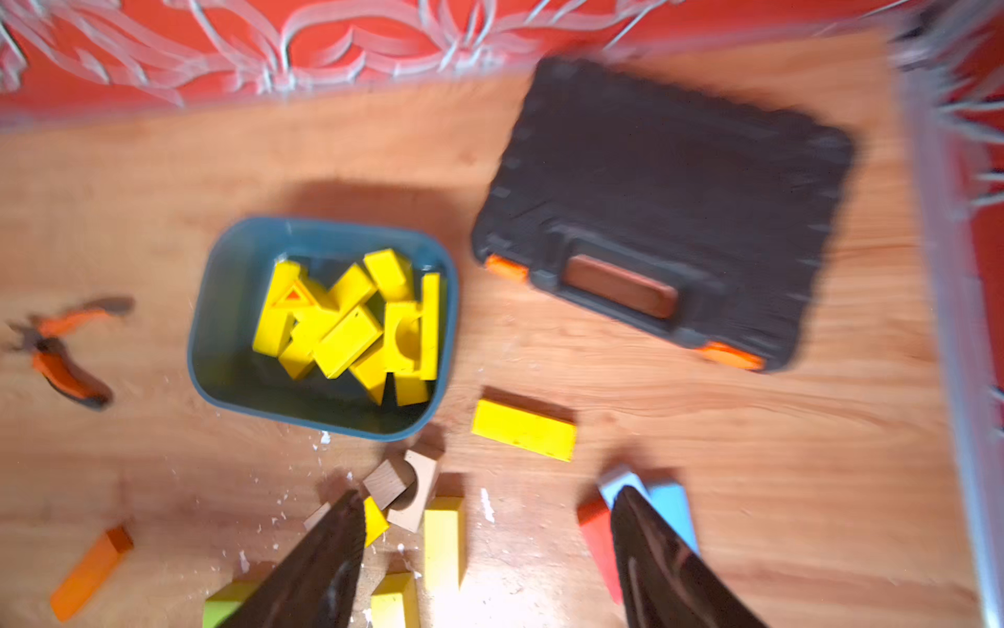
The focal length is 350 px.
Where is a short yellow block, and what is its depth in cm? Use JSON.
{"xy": [535, 433], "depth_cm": 31.6}
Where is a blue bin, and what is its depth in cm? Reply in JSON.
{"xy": [242, 380], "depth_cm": 35.1}
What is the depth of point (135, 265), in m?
0.439
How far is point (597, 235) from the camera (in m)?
0.286
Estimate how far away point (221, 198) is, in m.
0.432
